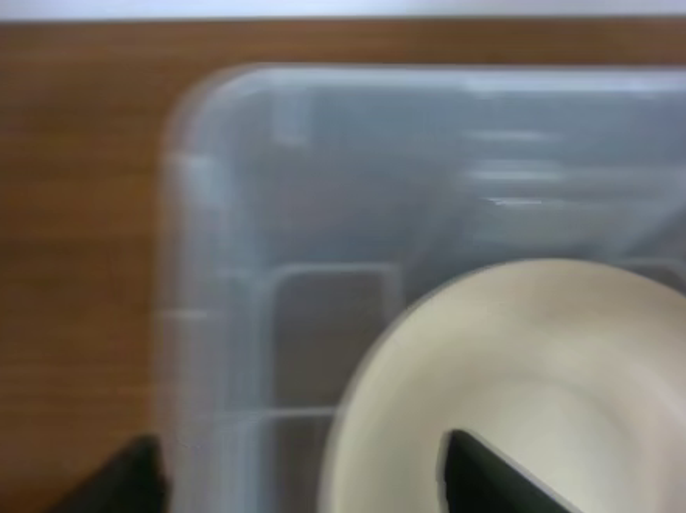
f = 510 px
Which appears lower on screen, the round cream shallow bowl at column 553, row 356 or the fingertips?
the fingertips

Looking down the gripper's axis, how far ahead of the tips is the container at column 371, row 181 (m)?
~0.119 metres

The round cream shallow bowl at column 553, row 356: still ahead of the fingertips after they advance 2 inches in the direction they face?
yep

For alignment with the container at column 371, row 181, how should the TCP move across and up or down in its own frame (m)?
right: 0.024 metres and up: 0.022 metres

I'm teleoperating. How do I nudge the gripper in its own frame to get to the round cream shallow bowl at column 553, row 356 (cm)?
right: 10.7 centimetres, down: 5.3 centimetres and forward: 11.1 centimetres

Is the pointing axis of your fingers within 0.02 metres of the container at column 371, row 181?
nope

